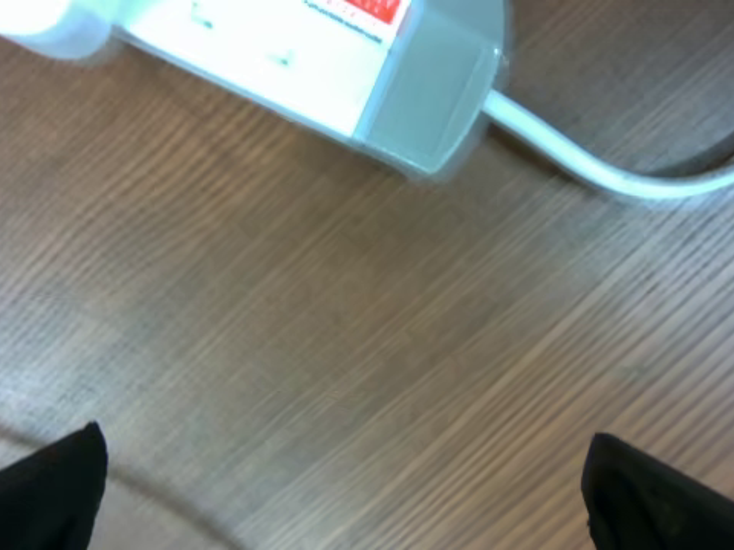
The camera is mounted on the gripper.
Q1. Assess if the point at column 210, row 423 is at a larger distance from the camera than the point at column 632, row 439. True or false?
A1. false

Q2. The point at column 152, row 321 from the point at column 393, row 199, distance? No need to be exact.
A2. 0.10m

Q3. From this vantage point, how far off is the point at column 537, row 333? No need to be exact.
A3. 0.20m

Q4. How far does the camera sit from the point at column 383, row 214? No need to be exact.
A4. 0.18m

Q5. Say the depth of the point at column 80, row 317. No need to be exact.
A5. 0.17m

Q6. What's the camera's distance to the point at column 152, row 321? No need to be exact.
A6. 0.17m

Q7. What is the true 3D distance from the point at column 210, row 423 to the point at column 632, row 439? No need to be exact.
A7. 0.17m

